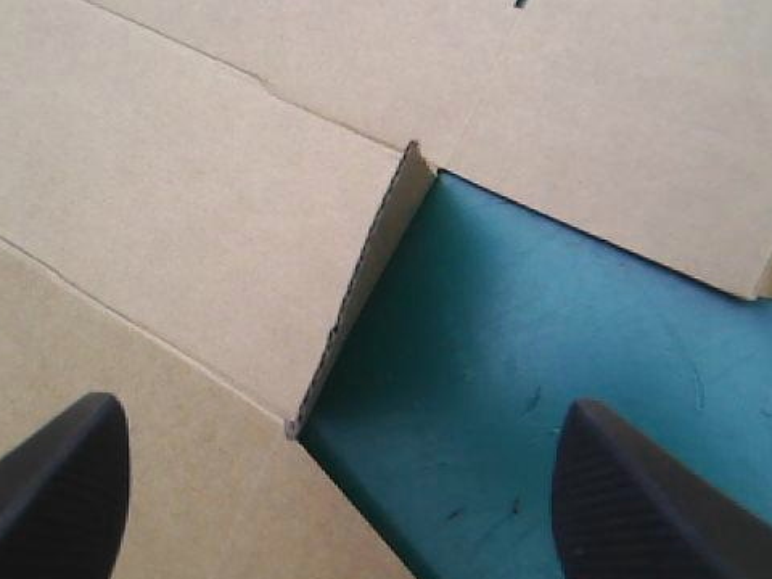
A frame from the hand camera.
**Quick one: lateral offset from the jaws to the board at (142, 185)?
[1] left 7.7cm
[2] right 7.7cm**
[1] left 7.7cm

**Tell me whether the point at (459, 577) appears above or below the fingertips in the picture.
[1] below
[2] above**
[1] below

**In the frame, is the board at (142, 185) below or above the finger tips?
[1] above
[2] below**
[1] above

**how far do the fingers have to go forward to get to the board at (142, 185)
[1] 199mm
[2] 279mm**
[1] 199mm

